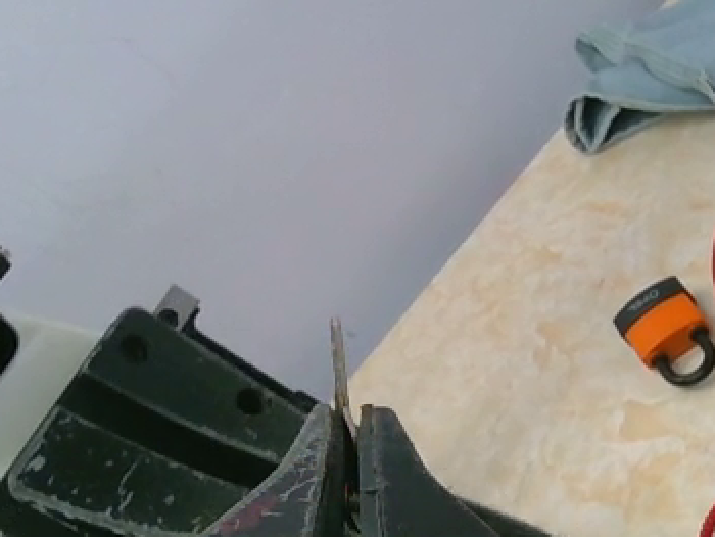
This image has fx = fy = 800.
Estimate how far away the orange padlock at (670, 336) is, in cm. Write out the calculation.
Actual size ≈ 4.1 cm
Edges: (642, 360), (700, 312)
Size in the image = √((700 - 642)² + (360 - 312)²) = 75 px
Depth = focal length × actual size / size in the image = 800 × 4.1 / 75 = 43.7 cm
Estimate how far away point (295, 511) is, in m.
0.093
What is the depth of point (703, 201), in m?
0.531
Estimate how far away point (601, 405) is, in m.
0.476
